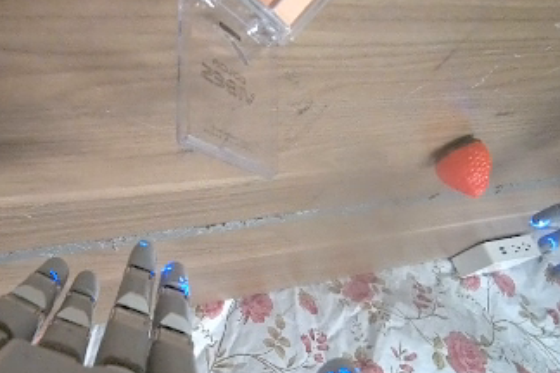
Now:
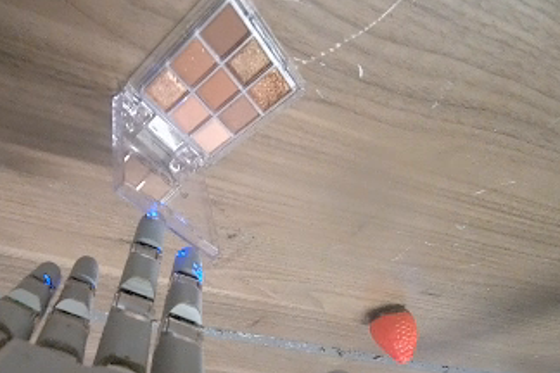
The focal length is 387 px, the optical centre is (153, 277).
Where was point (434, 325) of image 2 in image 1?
[499, 146]
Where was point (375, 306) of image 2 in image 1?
[443, 144]
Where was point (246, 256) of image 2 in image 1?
[315, 129]
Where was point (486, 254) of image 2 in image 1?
out of view
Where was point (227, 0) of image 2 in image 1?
out of view
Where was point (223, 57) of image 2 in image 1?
out of view
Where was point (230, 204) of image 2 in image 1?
[306, 73]
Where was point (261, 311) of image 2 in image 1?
[323, 184]
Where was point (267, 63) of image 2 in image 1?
out of view
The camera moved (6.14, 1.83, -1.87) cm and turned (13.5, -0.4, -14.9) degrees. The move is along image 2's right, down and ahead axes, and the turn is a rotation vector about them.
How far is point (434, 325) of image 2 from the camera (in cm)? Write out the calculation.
Match in image 1: (499, 146)
Lens distortion: small, but non-square pixels can throw off triangulation
Depth ~ 42.6 cm
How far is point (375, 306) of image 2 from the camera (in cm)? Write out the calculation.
Match in image 1: (443, 144)
Lens distortion: small, but non-square pixels can throw off triangulation
Depth ~ 39.4 cm
